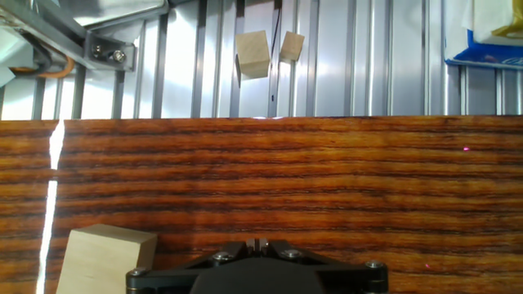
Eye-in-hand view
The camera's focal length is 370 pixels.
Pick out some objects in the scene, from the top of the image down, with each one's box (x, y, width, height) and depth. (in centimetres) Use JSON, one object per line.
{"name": "blue and white package", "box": [445, 0, 78, 69], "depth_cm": 36.6}
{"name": "wooden block", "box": [235, 31, 35, 47], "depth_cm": 36.2}
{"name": "wooden block", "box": [280, 31, 25, 30], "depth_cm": 37.4}
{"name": "wooden block", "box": [56, 225, 101, 69], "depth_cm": 31.0}

